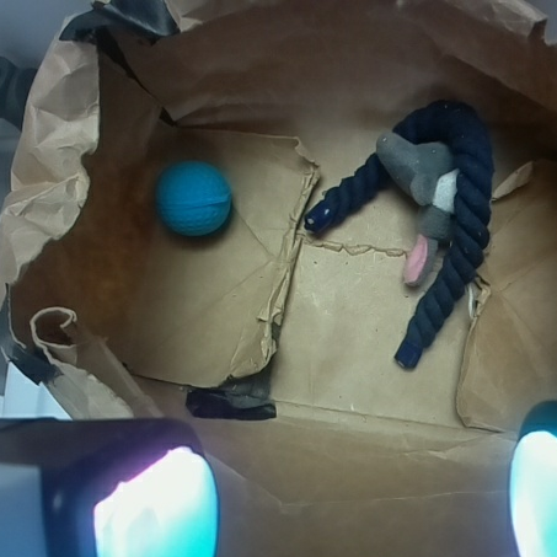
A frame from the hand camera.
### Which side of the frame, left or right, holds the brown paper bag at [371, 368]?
right

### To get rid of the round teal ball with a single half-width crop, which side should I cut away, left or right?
left

